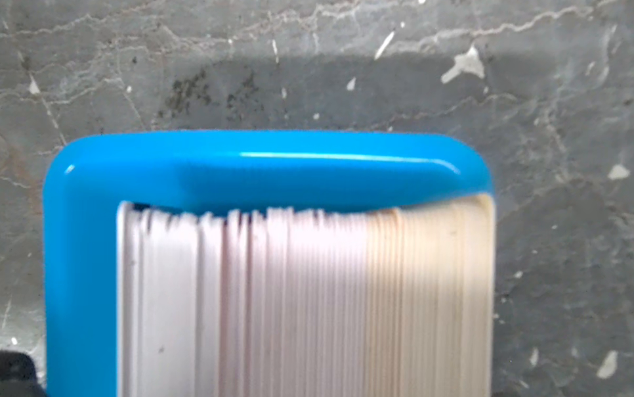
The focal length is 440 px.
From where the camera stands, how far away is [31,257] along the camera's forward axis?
158mm

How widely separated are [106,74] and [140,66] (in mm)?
12

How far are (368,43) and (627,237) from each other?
0.273 feet

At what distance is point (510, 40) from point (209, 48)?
3.42 inches

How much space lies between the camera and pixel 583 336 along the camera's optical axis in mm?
104

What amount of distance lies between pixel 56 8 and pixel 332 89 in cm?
9.8

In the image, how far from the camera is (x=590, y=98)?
0.107m

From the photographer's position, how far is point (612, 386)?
10.1 centimetres

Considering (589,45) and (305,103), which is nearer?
(589,45)

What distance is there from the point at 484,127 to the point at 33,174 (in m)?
0.145

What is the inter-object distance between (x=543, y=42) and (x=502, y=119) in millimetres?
20

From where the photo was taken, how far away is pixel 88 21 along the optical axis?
0.155 m

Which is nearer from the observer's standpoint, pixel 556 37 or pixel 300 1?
pixel 556 37

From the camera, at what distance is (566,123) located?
0.108m

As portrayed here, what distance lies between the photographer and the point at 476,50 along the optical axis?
0.116m

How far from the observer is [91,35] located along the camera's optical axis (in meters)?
0.155

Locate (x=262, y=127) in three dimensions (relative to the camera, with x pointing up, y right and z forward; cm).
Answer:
(1.9, -1.5, 13.5)

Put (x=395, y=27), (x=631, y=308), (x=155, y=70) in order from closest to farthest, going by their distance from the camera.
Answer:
1. (x=631, y=308)
2. (x=395, y=27)
3. (x=155, y=70)

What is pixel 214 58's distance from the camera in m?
0.140

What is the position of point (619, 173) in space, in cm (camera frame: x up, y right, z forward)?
(0.6, 7.6, 10.4)

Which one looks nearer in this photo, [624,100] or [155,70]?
[624,100]

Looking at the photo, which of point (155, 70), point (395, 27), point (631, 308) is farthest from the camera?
point (155, 70)

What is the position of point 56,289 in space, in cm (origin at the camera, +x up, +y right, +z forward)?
(-1.7, -5.1, 9.2)
